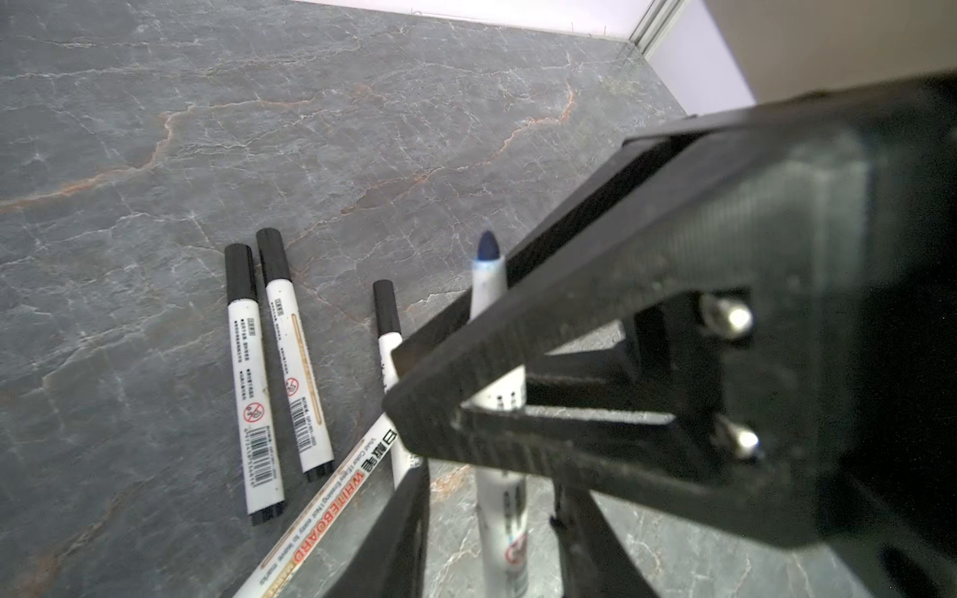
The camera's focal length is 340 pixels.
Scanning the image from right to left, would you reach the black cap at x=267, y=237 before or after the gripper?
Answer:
After
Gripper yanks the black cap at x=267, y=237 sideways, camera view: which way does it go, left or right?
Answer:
Right
